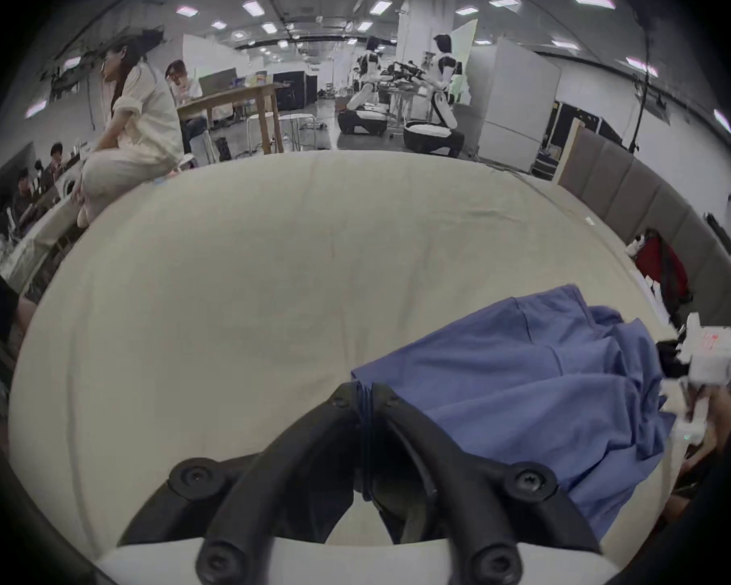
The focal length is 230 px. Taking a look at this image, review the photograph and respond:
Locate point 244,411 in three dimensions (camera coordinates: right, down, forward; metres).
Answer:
(-0.105, 0.105, 0.166)

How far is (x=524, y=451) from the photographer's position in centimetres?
12.7

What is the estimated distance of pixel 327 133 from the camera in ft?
9.19

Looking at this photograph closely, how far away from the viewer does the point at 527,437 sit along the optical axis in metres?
0.13

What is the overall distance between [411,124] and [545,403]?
301.1 centimetres

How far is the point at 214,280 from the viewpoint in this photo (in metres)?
0.26

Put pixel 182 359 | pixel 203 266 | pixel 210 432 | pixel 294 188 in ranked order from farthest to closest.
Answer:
1. pixel 294 188
2. pixel 203 266
3. pixel 182 359
4. pixel 210 432

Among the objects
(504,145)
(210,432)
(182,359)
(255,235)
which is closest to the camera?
(210,432)

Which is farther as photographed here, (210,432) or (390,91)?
(390,91)

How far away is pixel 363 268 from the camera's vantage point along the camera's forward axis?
11.44 inches

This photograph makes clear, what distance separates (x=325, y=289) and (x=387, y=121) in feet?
11.20

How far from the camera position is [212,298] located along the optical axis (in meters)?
0.24

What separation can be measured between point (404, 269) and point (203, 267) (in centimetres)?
28.2

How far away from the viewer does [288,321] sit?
0.758 ft

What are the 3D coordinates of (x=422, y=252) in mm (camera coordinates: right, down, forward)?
(81, -56, 319)

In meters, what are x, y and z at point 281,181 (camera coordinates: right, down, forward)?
(-0.190, -0.253, 0.463)

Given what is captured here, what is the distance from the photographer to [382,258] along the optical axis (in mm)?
306

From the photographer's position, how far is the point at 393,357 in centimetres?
20.6

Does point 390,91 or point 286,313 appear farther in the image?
point 390,91

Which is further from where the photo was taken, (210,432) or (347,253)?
(347,253)

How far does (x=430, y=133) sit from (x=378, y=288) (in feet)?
8.63

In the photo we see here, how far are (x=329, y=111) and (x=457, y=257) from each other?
6208 millimetres

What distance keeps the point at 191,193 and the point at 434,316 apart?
616 millimetres
